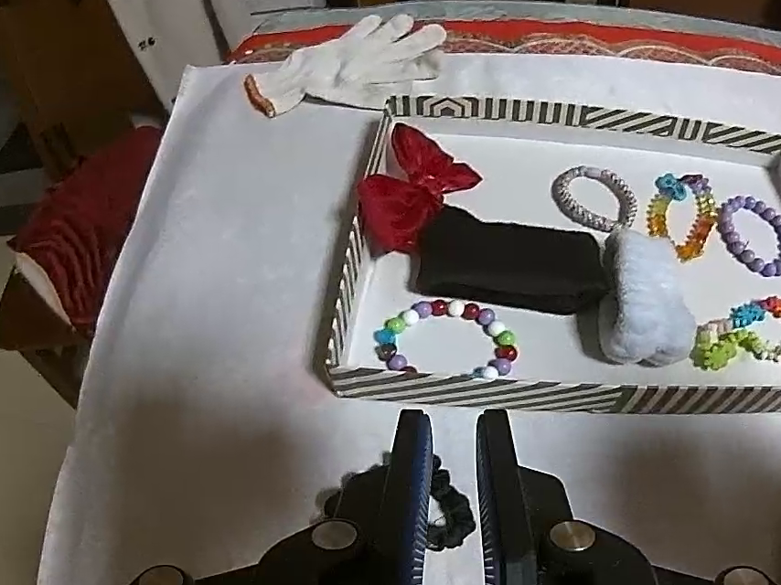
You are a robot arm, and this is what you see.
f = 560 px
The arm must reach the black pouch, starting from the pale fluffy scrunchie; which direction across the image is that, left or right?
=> left
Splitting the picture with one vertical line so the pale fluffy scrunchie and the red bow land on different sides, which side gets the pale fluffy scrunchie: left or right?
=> right
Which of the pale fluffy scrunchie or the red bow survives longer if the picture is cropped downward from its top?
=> the pale fluffy scrunchie
